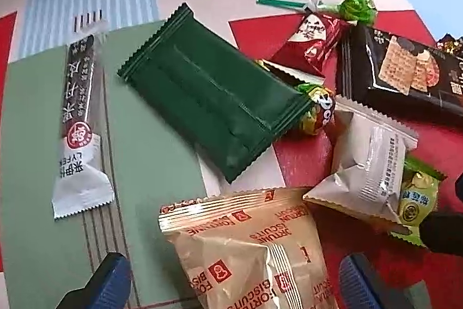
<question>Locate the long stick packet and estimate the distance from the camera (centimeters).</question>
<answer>(81,116), 14.9 centimeters</answer>
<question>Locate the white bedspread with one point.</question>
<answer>no white bedspread in view</answer>
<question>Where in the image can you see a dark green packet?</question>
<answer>(212,89)</answer>
